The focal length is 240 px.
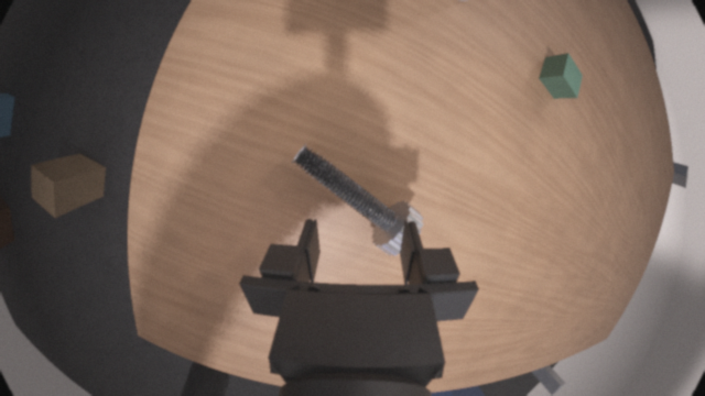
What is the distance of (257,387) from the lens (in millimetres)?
1246

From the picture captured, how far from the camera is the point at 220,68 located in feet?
0.46

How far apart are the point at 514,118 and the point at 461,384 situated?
40.6 cm

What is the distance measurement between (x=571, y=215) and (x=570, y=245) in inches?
2.21

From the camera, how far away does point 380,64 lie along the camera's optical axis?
157 millimetres

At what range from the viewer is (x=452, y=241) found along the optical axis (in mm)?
207

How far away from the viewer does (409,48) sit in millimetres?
157

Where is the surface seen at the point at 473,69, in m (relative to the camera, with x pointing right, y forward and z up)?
(0.101, 0.168, 0.108)

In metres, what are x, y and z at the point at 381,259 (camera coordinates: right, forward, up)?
(0.024, 0.198, -0.051)

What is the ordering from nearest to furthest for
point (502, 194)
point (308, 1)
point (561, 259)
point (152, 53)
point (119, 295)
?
1. point (308, 1)
2. point (502, 194)
3. point (561, 259)
4. point (152, 53)
5. point (119, 295)

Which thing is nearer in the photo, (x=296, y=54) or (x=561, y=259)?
(x=296, y=54)

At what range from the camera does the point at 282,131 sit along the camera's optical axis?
0.16 metres

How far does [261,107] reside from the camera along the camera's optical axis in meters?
0.15

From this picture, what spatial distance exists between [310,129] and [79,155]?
58.28 inches

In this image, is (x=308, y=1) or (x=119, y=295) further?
(x=119, y=295)

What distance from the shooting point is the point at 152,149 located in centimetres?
14.3

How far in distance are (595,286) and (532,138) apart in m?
0.47
